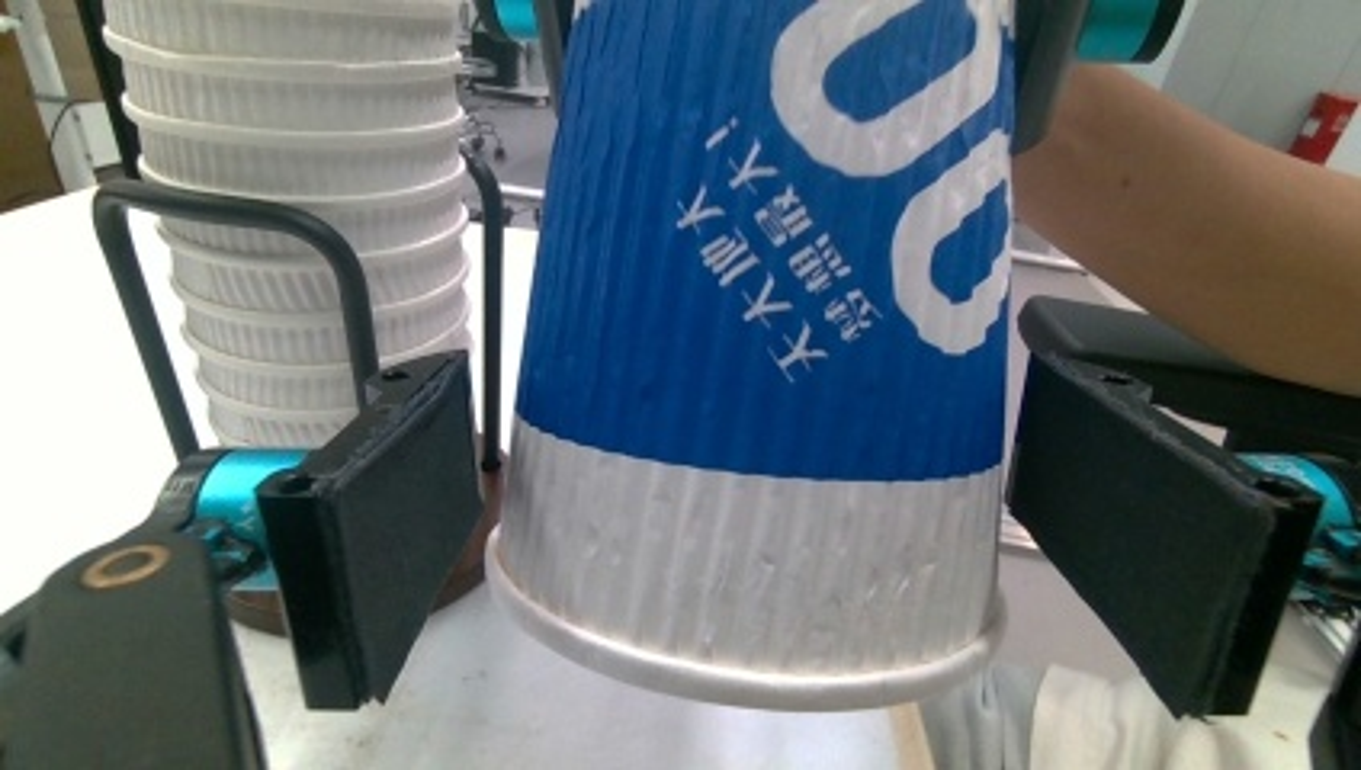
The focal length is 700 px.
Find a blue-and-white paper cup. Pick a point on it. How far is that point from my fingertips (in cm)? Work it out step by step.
Where the fingertips would meet: at (740, 430), depth ≈ 11.4 cm
Blue-and-white paper cup: at (743, 553), depth ≈ 7.6 cm
Ahead = object depth - fingertip depth = 7.6 - 11.4 = -3.8 cm
Right of the fingertips ≈ -0.3 cm
Down from the fingertips ≈ 1.1 cm
Total distance = √(ahead² + right² + down²) = √((-3.8)² + (-0.3)² + 1.1²) = 4.0 cm
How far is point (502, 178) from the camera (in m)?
2.96
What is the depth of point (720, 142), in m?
0.07
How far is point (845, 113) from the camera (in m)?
0.07
